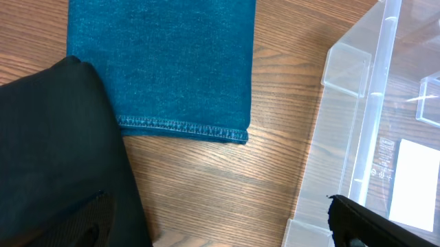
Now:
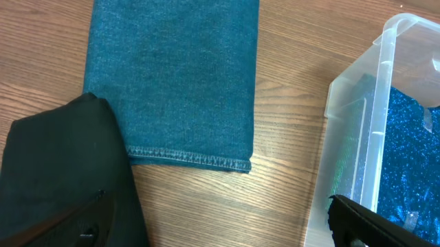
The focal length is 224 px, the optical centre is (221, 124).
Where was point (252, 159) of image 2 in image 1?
[249, 130]
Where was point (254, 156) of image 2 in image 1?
[252, 127]
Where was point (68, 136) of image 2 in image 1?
[51, 103]
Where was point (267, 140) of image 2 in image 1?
[265, 110]
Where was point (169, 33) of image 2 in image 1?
out of view
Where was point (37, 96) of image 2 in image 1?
[17, 63]
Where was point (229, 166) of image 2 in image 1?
[226, 136]
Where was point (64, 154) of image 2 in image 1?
[49, 122]
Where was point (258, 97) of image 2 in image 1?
[256, 66]
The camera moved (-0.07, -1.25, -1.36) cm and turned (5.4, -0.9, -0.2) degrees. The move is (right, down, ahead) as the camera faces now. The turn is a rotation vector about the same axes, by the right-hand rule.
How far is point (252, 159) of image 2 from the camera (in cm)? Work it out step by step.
Same point in image 1: (249, 130)
Lens distortion: small
Without the rotation = (249, 130) rotated by (-5.4, 0.9, 0.2) degrees = (253, 151)
Disparity in y = 151 - 159 = -8 px, too small to triangulate
Estimated depth ≈ 32.5 cm
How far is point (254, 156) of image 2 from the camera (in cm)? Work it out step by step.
Same point in image 1: (252, 127)
Lens distortion: small
Without the rotation = (252, 127) rotated by (-5.4, 0.9, 0.2) degrees = (256, 148)
Disparity in y = 148 - 156 = -8 px, too small to triangulate
Estimated depth ≈ 32.7 cm
